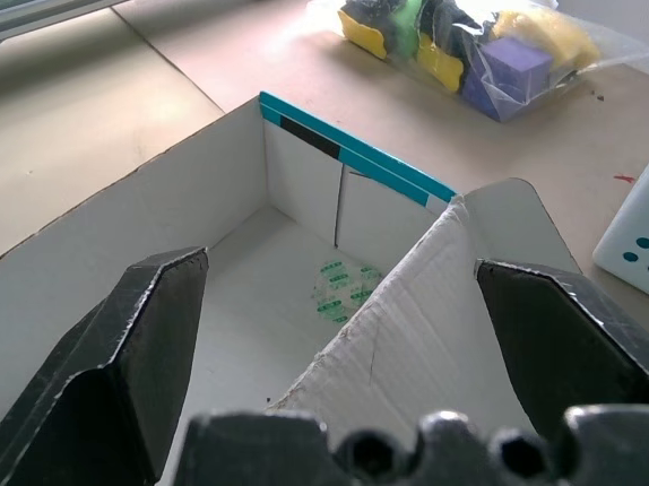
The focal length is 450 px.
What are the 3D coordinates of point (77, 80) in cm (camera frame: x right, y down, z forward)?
(-23.4, -15.4, 41.5)

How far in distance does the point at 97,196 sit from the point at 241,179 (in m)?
0.10

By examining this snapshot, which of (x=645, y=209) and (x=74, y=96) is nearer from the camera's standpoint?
(x=645, y=209)

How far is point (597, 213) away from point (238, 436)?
0.36m

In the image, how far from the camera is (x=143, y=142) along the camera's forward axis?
36.7cm

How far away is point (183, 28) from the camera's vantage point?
1.563 feet

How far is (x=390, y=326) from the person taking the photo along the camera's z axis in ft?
0.47

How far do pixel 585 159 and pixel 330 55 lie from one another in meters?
0.26

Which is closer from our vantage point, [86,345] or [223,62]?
[86,345]

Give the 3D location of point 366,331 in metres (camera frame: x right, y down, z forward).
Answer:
(0.013, 0.027, 0.136)

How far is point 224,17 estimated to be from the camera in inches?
19.60

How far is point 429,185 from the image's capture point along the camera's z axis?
225 millimetres

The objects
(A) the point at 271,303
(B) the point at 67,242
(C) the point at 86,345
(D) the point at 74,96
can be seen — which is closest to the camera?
(C) the point at 86,345

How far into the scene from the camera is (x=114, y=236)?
0.757ft

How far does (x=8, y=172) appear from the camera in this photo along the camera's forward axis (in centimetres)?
33.6

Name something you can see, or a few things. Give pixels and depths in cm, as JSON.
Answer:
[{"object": "white box", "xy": [302, 182], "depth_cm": 29.0}]

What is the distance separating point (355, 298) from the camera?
0.29 m

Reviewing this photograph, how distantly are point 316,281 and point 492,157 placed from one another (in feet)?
0.62
